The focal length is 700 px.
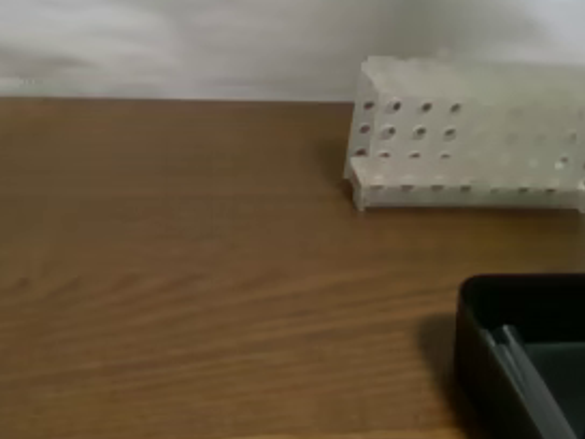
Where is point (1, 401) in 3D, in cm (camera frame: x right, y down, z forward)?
(-13.3, 8.3, 31.2)

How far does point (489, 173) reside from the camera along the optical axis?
504mm

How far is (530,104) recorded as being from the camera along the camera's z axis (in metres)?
0.477

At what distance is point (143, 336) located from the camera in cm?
36.0

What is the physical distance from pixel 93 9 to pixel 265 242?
0.884 ft

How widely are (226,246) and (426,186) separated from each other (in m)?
0.154

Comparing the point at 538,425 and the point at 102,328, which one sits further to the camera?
the point at 102,328

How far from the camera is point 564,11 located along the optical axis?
2.142ft

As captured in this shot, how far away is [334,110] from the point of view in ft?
2.095

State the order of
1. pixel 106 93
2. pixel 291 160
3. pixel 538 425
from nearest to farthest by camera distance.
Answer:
pixel 538 425, pixel 291 160, pixel 106 93

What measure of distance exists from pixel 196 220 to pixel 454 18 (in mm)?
330

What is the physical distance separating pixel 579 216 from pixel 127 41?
38.7cm

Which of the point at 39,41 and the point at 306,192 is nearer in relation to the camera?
the point at 306,192

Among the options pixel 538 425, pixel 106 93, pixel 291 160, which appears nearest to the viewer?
pixel 538 425

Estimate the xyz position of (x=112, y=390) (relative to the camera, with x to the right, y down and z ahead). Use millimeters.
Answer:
(-85, 81, 327)

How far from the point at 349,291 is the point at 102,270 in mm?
145

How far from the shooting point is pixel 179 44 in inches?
23.55

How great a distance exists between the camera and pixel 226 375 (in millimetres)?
345

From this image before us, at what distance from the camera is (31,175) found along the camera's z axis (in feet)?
1.578

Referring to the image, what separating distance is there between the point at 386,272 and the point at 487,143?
4.96 inches

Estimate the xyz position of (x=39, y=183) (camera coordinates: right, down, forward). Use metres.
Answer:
(-0.177, -0.025, 0.474)

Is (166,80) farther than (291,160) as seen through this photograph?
Yes

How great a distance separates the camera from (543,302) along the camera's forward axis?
37.7cm
